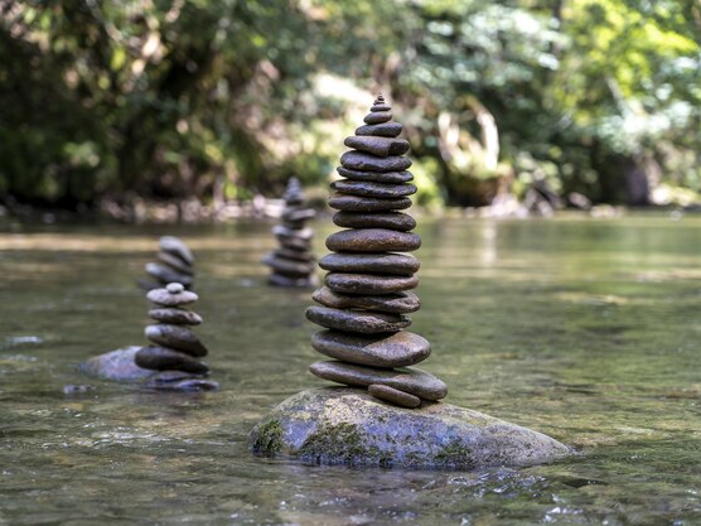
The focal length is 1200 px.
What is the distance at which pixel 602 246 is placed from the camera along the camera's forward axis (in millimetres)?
21006

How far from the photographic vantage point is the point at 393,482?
4.52 m

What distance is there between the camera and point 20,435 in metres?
5.29

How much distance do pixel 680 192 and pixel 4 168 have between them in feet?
103

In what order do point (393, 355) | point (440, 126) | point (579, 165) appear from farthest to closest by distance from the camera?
point (579, 165) → point (440, 126) → point (393, 355)

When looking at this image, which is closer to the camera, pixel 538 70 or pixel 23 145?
pixel 23 145

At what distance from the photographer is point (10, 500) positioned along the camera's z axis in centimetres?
412

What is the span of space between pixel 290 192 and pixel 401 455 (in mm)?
9044

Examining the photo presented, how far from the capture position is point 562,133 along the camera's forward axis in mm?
43765

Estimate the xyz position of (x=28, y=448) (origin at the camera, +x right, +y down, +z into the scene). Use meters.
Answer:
(-1.35, 0.78, 5.02)

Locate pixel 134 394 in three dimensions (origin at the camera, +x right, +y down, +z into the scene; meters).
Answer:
(-1.19, 0.72, 6.59)

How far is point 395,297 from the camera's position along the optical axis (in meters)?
5.66

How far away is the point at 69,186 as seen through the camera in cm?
2648

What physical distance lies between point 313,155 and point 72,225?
10.2m

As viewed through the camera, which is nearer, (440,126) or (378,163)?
(378,163)

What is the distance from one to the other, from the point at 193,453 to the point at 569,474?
1539 mm

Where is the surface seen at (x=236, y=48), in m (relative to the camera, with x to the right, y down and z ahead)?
(-2.31, -4.35, 24.32)

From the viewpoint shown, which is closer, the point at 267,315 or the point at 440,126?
the point at 267,315

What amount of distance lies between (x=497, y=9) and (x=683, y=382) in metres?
33.6

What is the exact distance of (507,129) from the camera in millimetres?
43301

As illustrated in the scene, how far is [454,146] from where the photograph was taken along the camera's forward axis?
123 ft

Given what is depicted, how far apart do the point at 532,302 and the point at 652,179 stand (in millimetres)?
37752

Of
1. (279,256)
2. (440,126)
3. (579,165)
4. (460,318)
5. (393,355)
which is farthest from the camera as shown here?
(579,165)
